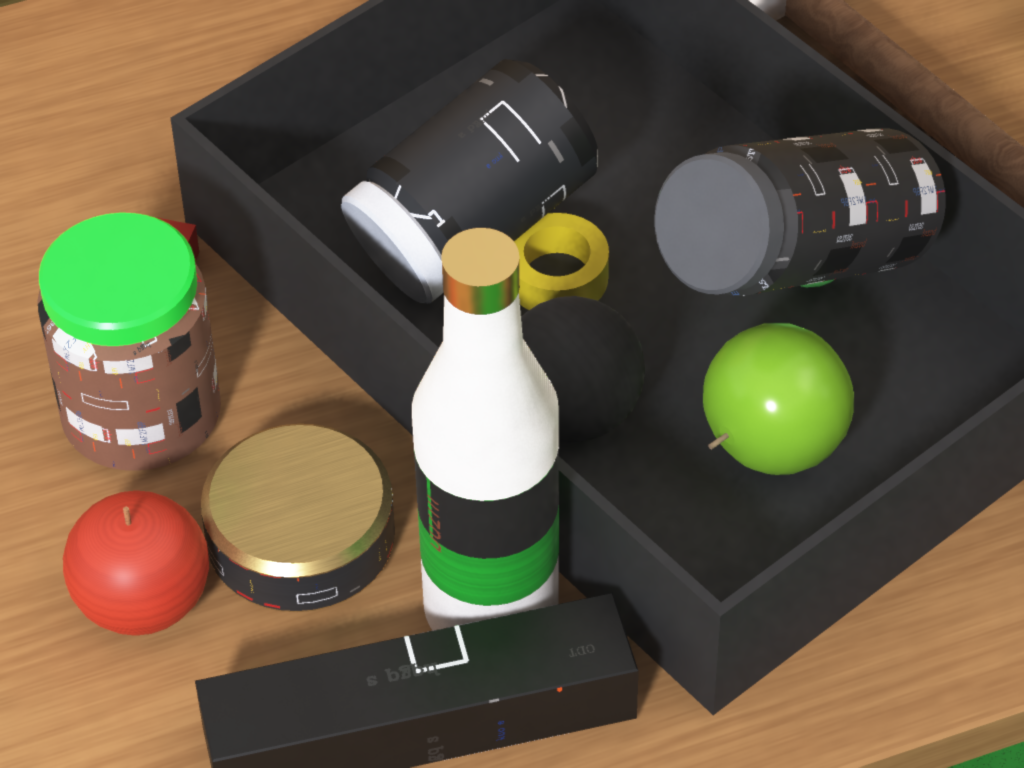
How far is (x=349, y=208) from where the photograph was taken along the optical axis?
1413 millimetres

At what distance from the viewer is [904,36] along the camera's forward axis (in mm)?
1560

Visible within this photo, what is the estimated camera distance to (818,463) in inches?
53.37

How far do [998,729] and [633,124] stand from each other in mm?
383

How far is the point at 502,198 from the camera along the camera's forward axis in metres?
1.400

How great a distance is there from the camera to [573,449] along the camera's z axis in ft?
4.553

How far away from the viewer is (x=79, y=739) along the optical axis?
129.5cm

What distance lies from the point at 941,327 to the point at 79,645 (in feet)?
1.418

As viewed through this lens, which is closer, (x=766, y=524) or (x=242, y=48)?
(x=766, y=524)

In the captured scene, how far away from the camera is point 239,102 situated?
1446 millimetres

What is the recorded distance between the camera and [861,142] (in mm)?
1353

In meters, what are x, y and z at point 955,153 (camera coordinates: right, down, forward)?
(0.220, -0.114, 1.493)

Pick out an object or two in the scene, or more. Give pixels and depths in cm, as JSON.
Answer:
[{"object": "jar", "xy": [128, 341], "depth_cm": 131.4}]

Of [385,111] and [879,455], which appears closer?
[879,455]

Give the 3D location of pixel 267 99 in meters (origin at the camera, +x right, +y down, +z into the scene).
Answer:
(-0.118, -0.138, 1.459)

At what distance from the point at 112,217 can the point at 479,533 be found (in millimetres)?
235

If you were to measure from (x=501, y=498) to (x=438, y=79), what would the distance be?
0.372 metres

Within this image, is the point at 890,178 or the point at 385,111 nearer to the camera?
the point at 890,178
